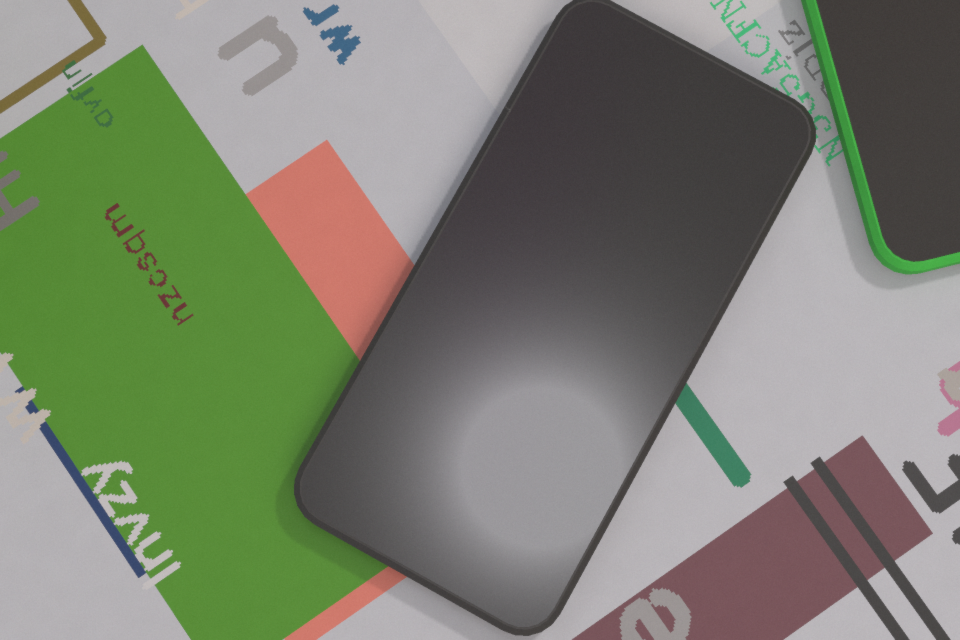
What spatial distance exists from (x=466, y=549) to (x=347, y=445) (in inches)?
1.44

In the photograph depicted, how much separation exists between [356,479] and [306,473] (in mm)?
12

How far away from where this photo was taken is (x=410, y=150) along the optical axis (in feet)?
1.58

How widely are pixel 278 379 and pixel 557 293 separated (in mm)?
69

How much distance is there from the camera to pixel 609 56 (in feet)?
1.56

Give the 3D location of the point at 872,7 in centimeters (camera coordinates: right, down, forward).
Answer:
(9.4, -7.5, 47.9)

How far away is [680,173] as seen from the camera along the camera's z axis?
1.553ft

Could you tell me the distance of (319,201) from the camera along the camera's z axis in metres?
0.48

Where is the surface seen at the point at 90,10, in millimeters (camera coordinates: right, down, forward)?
(-95, -75, 487)

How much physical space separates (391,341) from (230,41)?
0.09 metres

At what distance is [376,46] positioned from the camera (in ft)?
1.59

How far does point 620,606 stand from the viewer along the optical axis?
1.534 feet

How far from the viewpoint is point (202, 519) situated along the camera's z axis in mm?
470

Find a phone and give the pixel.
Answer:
(555, 315)

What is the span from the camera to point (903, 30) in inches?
18.82
